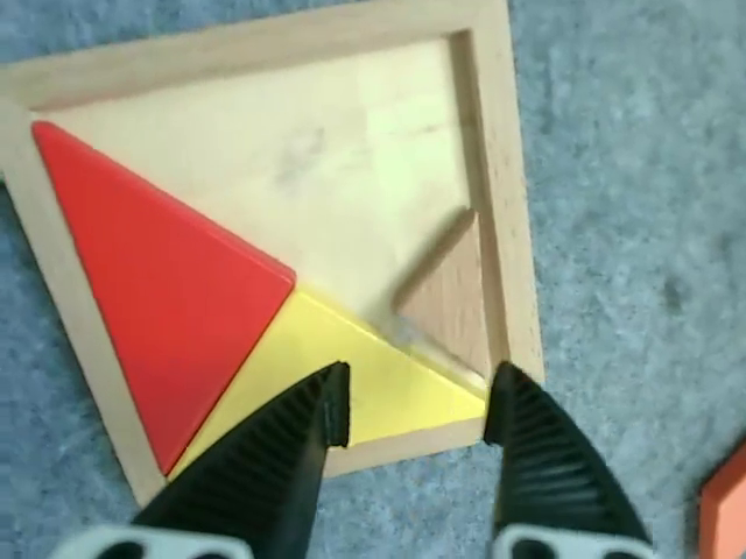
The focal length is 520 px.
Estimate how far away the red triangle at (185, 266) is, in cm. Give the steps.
Physical size: about 3.9 cm
Opposite edges: (97, 300), (246, 243)
Size in pixels = sqrt((246 - 97)^2 + (300 - 243)^2) = 160 px
Depth = focal length * physical size / size in pixels = 520 * 3.9 / 160 = 12.7 cm
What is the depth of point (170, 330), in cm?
13.4
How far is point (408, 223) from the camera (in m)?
0.139
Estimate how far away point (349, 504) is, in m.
0.164
